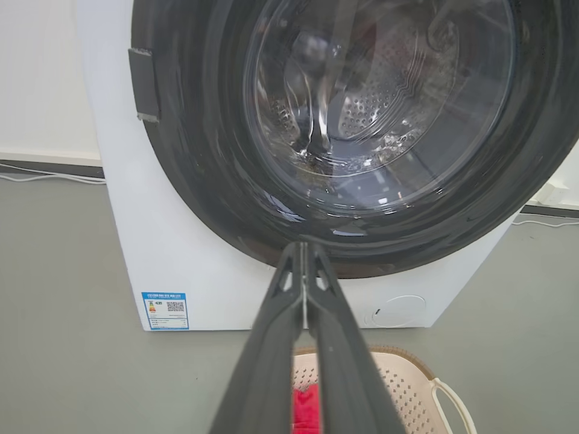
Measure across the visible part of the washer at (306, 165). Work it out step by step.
Physical size ~ 52.4 cm
Edges: (103, 165), (558, 165)
Size in pixels = 558 - 103 = 455 px
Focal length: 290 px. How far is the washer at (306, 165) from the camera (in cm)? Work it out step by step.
Depth = focal length * physical size / size in pixels = 290 * 52.4 / 455 = 33.4 cm
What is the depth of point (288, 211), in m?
0.370
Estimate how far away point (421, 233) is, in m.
0.382
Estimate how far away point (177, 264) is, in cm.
41.1
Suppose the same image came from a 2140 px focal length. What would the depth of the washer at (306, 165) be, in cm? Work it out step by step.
Depth = focal length * physical size / size in pixels = 2140 * 52.4 / 455 = 246.5 cm
